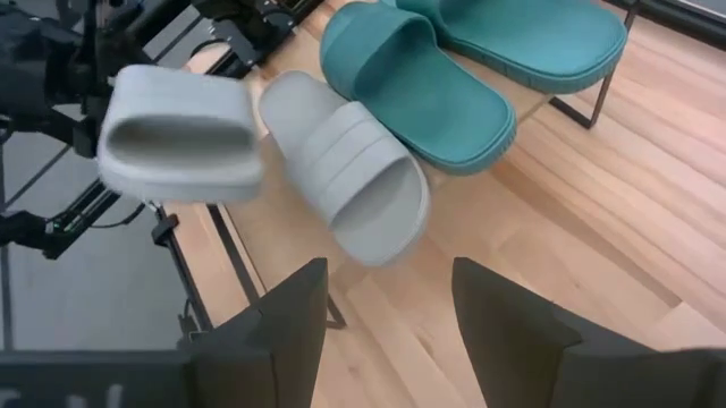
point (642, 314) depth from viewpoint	36.0 centimetres
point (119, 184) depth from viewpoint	22.6 centimetres
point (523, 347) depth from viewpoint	6.9 centimetres
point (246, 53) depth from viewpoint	72.8 centimetres
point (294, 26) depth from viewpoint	71.8 centimetres
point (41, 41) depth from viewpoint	31.1 centimetres
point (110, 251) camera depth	202.7 centimetres
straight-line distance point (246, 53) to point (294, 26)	10.9 centimetres
